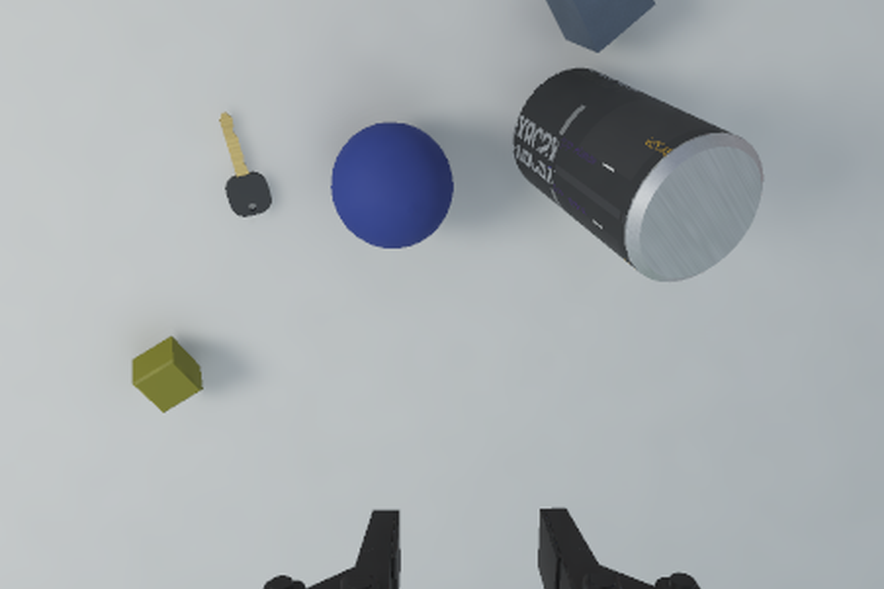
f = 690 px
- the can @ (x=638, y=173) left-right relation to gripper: Right.
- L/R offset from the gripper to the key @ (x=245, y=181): Left 10 centimetres.
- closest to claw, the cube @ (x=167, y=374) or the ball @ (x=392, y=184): The ball.
